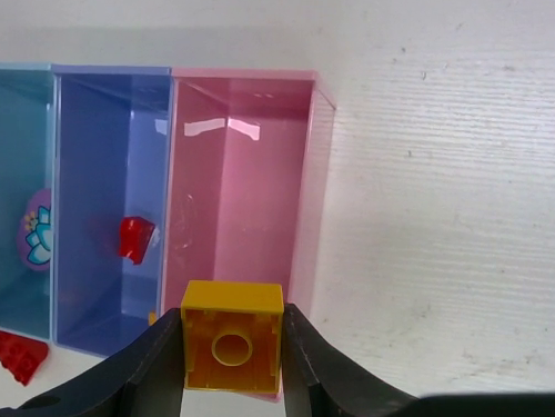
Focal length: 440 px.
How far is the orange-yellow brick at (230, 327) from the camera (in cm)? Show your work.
Actual span ~ 3.6 cm
Endpoints: (228, 390), (232, 283)
Apparent span = sqrt((232 - 228)**2 + (390 - 283)**2) = 107 px
Depth = focal length * actual span / apparent span = 440 * 3.6 / 107 = 14.8 cm
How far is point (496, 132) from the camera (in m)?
0.240
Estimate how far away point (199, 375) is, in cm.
14.4
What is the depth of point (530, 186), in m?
0.240
